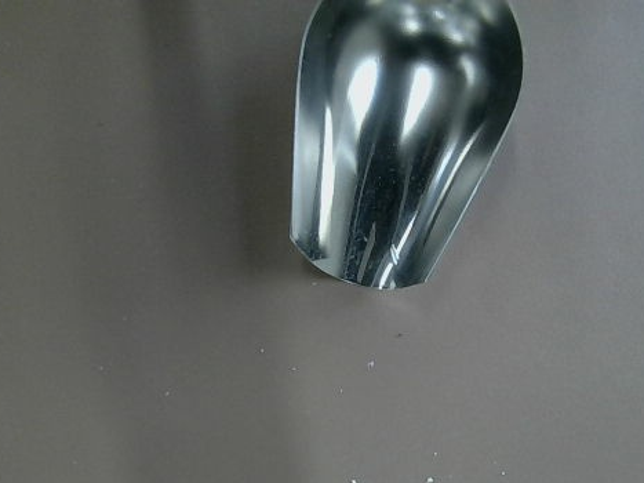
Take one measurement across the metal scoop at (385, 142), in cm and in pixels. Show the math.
Physical size ≈ 9.2 cm
Edge pixels: (292, 140), (498, 146)
Size in pixels = √((498 − 292)² + (146 − 140)²) = 206 px
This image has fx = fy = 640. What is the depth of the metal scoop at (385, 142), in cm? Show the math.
Distance from the camera = focal length × physical size ÷ size in pixels = 640 × 9.2 ÷ 206 = 28.6 cm
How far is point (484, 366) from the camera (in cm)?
32.8
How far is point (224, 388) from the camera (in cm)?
33.0
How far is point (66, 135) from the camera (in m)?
0.319
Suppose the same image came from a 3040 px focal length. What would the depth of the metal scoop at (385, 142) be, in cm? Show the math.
Distance from the camera = focal length × physical size ÷ size in pixels = 3040 × 9.2 ÷ 206 = 135.8 cm
